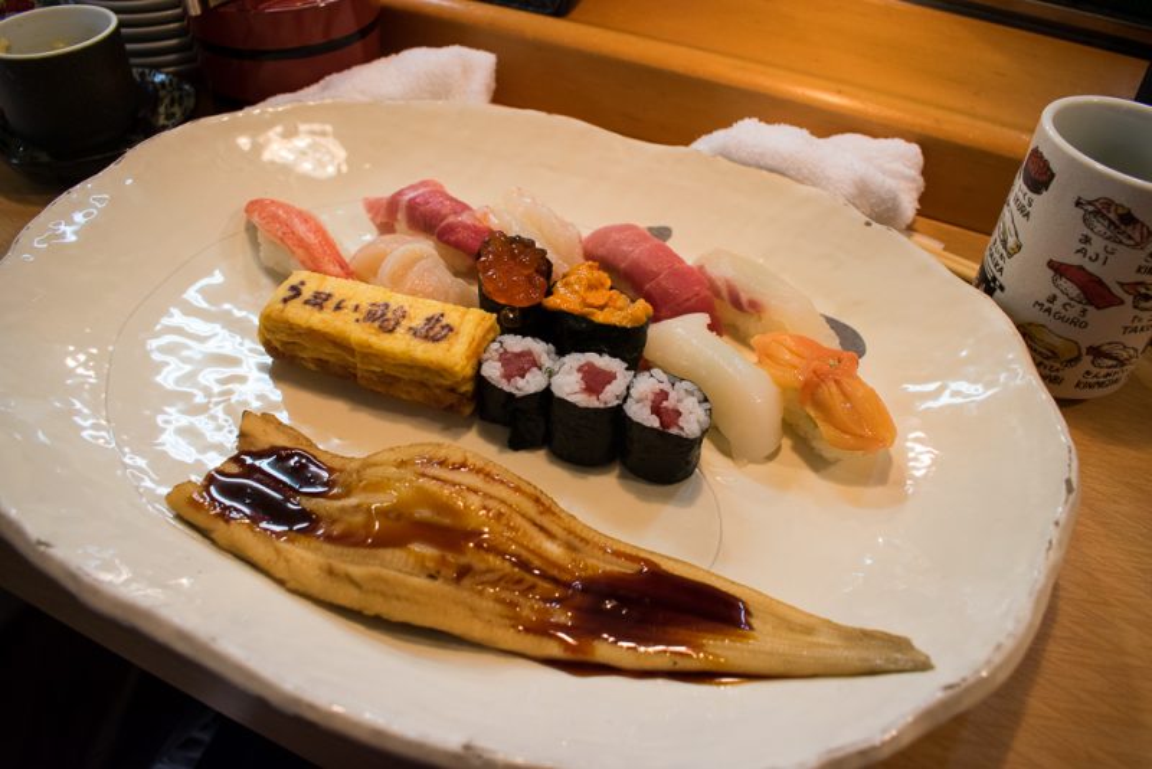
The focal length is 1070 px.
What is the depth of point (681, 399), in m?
0.337
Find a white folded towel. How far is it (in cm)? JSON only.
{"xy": [406, 78], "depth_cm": 46.7}
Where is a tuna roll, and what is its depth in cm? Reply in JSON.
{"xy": [664, 426], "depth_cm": 32.7}
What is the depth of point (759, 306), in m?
0.374
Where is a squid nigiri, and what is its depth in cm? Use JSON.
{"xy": [722, 383], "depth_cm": 34.1}
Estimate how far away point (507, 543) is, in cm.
29.4
